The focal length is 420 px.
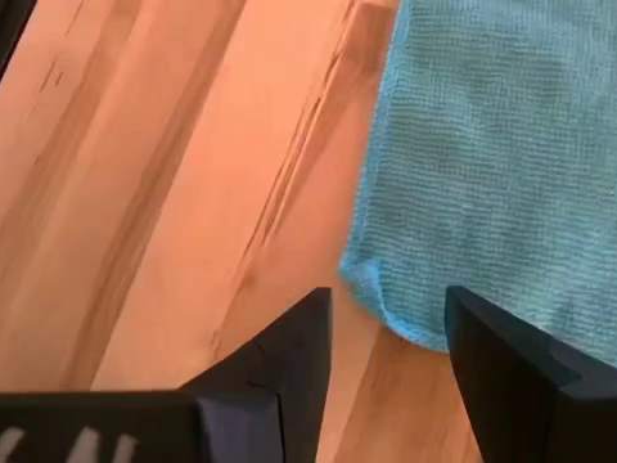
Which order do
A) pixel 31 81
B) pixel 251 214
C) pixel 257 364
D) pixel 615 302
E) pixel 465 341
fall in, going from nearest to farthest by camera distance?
1. pixel 257 364
2. pixel 465 341
3. pixel 615 302
4. pixel 251 214
5. pixel 31 81

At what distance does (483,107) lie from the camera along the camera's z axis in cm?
13.6

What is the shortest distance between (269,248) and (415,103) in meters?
0.071

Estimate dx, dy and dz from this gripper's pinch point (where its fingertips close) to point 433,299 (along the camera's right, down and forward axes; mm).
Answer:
(19, 2, 20)

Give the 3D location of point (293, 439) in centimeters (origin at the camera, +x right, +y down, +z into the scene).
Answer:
(-0.2, 3.2, 6.5)

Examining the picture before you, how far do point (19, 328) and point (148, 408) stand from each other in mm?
159

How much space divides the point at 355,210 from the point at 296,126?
3.8cm

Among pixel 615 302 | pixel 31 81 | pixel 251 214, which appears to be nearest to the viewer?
pixel 615 302

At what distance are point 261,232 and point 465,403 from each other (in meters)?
0.085

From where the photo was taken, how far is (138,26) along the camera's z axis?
0.176 meters

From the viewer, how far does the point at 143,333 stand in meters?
0.150

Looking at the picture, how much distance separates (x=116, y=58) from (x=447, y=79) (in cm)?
13.2

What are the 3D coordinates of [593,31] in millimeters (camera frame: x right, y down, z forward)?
(95, -67, 130)

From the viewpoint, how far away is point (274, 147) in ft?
0.494

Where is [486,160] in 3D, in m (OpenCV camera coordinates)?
(0.058, -0.023, 0.131)

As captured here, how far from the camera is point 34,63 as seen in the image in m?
0.185

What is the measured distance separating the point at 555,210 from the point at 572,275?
2.1cm

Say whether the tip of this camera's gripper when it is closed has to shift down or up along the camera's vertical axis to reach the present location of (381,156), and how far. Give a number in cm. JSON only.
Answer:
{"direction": "up", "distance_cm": 4.5}

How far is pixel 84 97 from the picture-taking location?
176 mm

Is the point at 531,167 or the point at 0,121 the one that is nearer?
the point at 531,167

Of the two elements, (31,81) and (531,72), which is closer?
(531,72)

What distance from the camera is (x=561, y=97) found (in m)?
0.129

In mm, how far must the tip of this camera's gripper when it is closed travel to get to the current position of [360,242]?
33

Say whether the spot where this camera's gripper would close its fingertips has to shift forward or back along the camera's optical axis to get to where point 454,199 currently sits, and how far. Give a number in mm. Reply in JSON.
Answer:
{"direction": "forward", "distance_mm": 24}

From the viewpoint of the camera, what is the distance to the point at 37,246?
0.168 m

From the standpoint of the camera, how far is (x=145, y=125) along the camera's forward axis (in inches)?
6.53

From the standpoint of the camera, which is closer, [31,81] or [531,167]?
[531,167]
